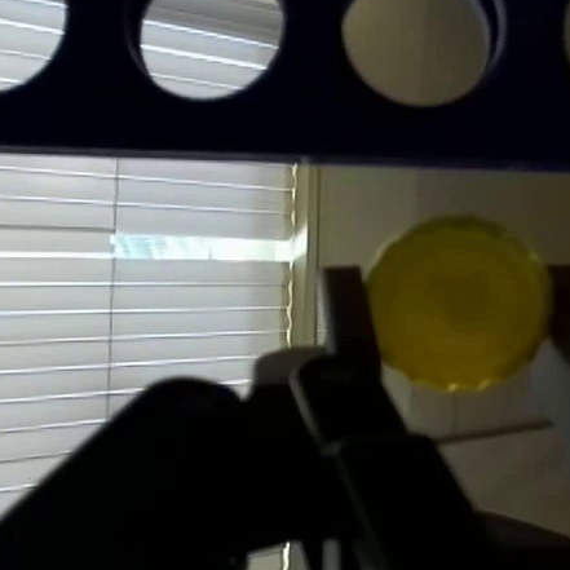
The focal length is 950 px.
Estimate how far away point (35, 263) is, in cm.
67.9
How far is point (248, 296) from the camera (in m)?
0.80
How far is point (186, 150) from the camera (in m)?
0.15
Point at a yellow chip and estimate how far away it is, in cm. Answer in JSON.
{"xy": [460, 279], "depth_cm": 15.6}
